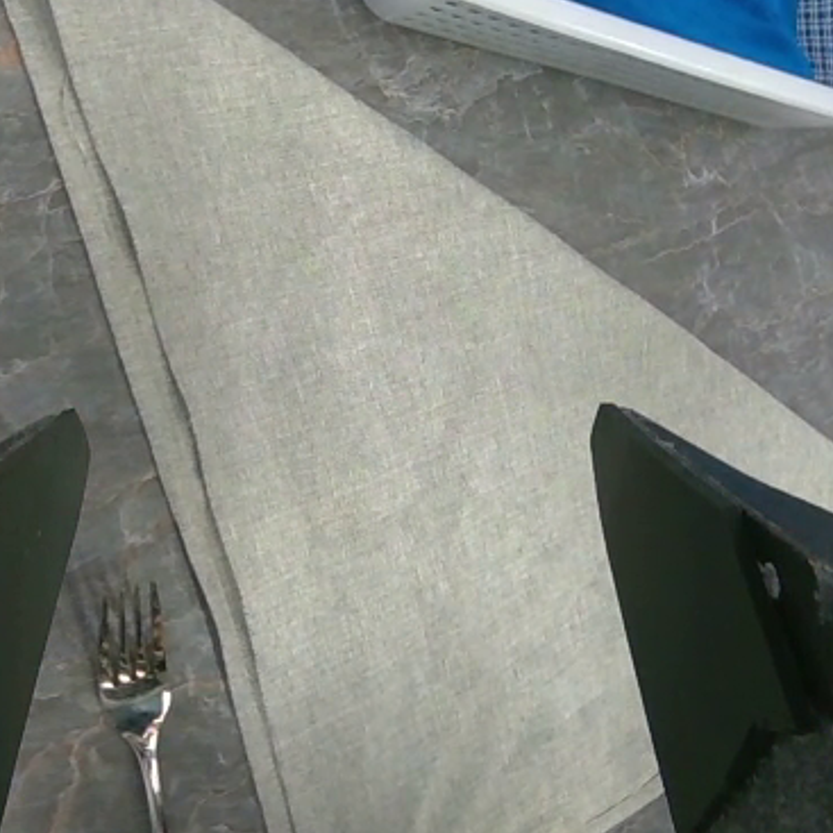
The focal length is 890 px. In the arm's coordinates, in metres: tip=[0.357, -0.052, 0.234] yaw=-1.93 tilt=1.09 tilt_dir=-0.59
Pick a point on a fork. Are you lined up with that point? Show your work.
Fork: at (135, 691)
Going straight down, the gripper lands at: (115, 451)
Gap right in the image ≈ 0.011 m
Gap up in the image ≈ -0.092 m
Image right, in the arm's axes = (cos(yaw), sin(yaw)) = (cos(-1.93), sin(-1.93)) = (-0.352, -0.936)
Image up, in the arm's axes = (-sin(yaw), cos(yaw)) = (0.936, -0.352)
Move = gap right * image right + gap up * image up = 0.011 * (-0.352, -0.936) + (-0.092) * (0.936, -0.352) = (-0.090, 0.022) m
New position = tip + move = (0.357, -0.052) + (-0.090, 0.022) = (0.267, -0.030) m
Distance to move = sqrt((-0.090)^2 + 0.022^2) = 0.093 m
Lined up (within 0.02 m)? 0.093 >= 0.02, so no
